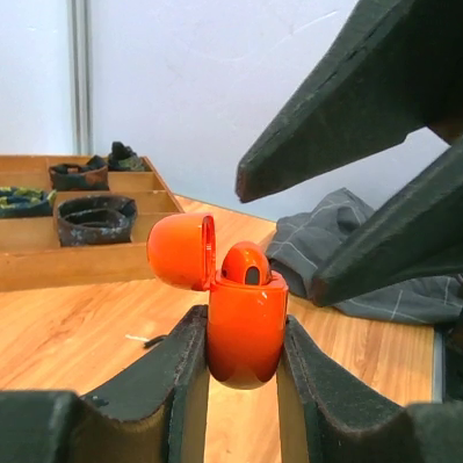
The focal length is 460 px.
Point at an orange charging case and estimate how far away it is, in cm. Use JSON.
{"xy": [245, 311], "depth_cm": 10.8}
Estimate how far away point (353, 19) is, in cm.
11.2
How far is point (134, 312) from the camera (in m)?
0.505
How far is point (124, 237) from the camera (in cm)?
54.1
